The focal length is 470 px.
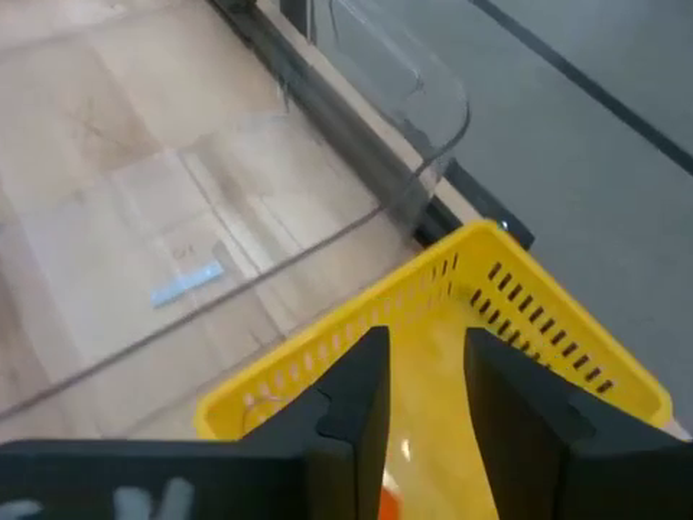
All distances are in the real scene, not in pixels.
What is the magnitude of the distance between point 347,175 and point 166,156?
0.11m

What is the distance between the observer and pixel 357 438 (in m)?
0.06

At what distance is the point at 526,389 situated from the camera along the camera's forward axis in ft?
0.23

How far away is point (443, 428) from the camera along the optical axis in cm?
21.7

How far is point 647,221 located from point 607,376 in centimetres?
136.4

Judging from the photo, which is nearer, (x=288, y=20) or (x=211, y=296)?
(x=211, y=296)

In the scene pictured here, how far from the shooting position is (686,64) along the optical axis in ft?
5.53

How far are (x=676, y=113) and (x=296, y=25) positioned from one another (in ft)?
5.64

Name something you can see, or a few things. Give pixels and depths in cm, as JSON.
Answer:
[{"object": "yellow basket", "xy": [526, 312], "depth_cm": 21.5}]

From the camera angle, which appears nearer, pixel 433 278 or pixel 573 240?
pixel 433 278

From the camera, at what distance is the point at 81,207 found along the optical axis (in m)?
0.28

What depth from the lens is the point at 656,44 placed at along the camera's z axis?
1.74 meters

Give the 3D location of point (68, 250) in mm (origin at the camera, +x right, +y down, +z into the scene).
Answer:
(-149, -5, 266)

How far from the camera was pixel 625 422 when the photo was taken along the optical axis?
60 millimetres

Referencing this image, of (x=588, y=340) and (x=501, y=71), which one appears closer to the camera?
(x=588, y=340)

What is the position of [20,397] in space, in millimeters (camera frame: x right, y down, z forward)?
(-148, 63, 225)

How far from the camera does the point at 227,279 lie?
259 millimetres

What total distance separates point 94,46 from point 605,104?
1658mm
